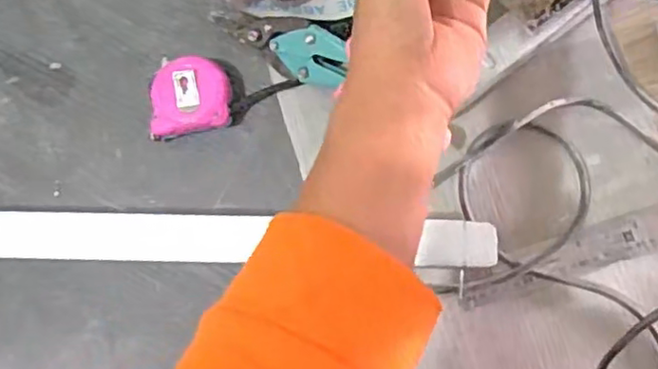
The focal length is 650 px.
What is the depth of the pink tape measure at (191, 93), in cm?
56.7
